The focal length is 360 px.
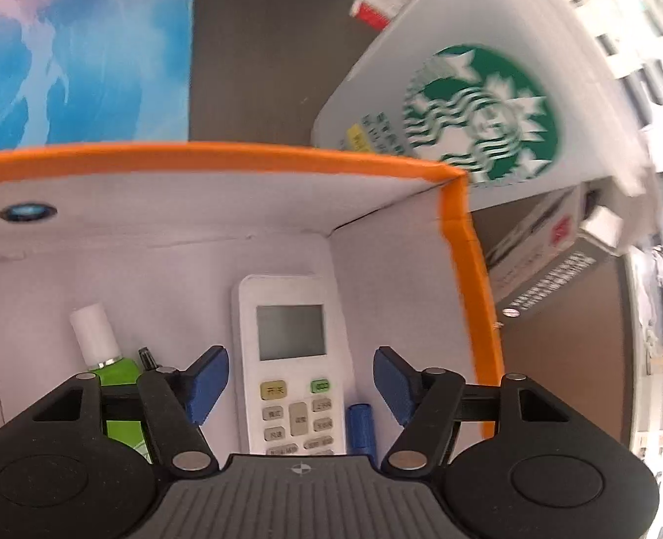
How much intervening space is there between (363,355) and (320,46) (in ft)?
0.793

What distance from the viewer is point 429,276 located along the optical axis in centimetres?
15.3

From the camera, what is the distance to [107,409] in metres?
0.070

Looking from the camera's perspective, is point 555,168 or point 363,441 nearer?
point 555,168

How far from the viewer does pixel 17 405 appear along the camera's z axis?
4.35 inches

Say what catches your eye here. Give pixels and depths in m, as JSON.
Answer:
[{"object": "white remote", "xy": [293, 333], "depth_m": 0.177}, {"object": "white cap", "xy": [95, 335], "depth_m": 0.124}, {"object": "small blue cylinder", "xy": [360, 427], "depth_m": 0.192}]

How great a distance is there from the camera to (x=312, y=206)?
0.155m

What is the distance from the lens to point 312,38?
261mm

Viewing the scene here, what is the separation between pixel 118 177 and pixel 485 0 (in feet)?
0.451

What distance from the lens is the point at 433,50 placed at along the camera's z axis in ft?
0.427

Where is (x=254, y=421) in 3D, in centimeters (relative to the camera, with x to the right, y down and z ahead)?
(-3.5, 7.1, 15.8)

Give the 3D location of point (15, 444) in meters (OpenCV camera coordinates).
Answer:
(-0.056, 0.032, 0.042)

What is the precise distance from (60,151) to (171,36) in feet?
0.561

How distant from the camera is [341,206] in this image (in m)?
0.162

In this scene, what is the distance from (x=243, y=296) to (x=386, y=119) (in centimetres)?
10.9

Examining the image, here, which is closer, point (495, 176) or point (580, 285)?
point (495, 176)

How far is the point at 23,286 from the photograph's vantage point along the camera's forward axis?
0.405 ft

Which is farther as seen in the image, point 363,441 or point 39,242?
point 363,441
